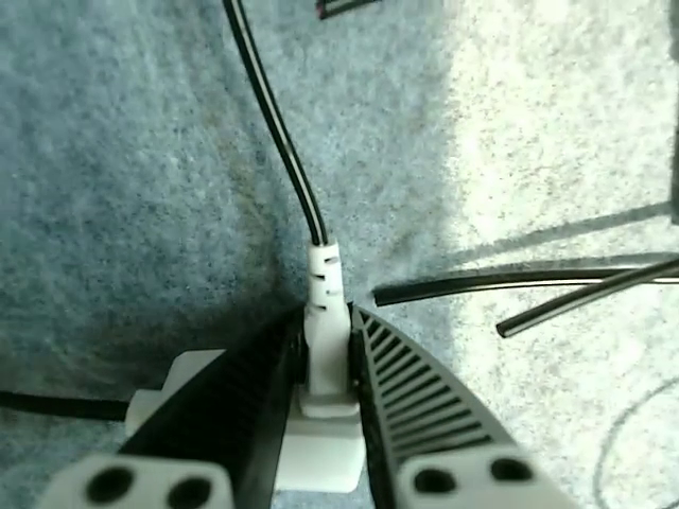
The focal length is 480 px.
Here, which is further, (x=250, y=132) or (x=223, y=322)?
(x=223, y=322)

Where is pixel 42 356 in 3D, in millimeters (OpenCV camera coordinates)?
(-90, 30, 145)

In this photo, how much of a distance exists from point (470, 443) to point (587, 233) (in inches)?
3.73

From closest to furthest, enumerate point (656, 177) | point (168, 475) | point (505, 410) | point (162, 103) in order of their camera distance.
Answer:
point (168, 475) < point (162, 103) < point (656, 177) < point (505, 410)

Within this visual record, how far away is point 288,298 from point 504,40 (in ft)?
0.30

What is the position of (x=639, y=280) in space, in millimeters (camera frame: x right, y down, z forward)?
(96, 8, 154)

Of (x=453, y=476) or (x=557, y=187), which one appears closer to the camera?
(x=453, y=476)

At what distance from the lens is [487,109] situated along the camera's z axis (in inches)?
5.05

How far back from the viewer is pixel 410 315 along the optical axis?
0.15 metres

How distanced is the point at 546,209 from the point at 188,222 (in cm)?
10.4

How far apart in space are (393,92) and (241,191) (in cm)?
4.8

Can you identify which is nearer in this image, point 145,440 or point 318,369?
point 145,440

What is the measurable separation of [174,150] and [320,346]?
6.4 centimetres

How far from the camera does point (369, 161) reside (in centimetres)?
13.1

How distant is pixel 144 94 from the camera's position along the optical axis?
0.393 ft

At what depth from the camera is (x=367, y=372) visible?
0.339 feet

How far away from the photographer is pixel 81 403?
0.491 feet

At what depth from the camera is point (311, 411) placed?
124mm

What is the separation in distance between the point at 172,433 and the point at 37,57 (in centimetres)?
9.4

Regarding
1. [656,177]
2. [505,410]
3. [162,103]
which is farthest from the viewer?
[505,410]

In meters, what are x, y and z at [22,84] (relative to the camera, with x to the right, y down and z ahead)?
(-0.077, -0.042, 0.116)

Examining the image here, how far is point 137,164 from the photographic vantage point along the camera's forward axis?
4.99 inches

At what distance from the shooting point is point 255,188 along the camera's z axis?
0.13m
